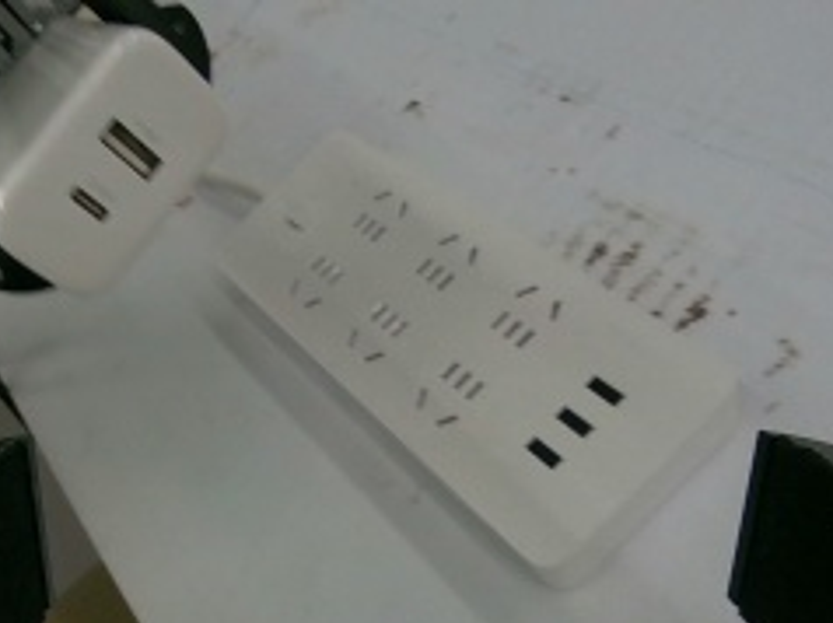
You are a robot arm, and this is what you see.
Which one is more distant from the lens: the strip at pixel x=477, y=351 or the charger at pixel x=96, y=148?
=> the strip
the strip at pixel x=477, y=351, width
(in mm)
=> 85 mm
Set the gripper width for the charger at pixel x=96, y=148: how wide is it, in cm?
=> 4.7 cm
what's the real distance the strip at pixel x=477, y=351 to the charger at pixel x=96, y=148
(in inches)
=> 6.6 in
